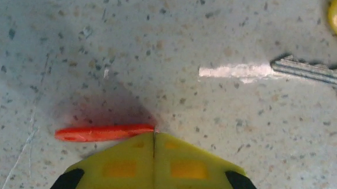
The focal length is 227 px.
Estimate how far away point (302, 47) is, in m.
0.088
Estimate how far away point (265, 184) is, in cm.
12.3
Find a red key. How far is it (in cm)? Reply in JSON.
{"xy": [105, 133], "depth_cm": 11.0}
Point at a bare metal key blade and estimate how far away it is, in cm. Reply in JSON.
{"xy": [305, 68], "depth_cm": 9.1}
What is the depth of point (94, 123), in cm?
11.1
